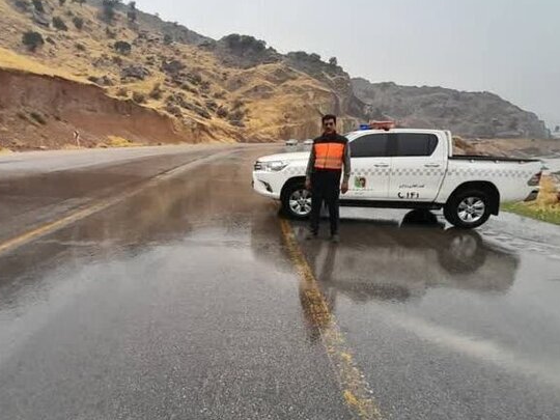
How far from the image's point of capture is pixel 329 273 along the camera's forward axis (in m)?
5.65

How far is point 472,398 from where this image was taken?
3.12 m

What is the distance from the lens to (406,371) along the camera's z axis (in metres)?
3.39

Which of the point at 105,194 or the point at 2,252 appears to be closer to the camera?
the point at 2,252

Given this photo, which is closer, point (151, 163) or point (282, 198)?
point (282, 198)

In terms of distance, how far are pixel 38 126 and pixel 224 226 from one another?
32694 mm

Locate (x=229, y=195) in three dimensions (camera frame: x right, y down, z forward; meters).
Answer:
(-1.34, -0.39, 12.11)

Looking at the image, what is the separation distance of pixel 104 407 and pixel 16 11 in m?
85.7

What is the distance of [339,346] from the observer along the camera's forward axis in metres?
3.69

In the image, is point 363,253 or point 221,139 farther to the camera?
point 221,139

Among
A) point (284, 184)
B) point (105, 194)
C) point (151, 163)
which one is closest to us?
point (284, 184)

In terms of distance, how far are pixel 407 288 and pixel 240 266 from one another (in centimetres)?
198

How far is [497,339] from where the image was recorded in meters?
4.07

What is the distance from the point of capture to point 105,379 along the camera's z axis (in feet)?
9.79

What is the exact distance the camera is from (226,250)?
645 centimetres

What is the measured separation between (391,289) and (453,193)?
447 cm

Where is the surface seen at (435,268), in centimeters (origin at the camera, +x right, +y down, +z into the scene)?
(202, 76, 616)

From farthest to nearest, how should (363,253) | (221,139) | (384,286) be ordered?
(221,139), (363,253), (384,286)

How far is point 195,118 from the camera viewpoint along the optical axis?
64.7 metres

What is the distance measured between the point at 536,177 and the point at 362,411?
25.5 feet

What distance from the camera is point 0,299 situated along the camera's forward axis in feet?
13.7

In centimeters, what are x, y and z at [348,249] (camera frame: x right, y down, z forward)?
(101, 58, 684)

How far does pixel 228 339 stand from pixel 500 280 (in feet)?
12.5
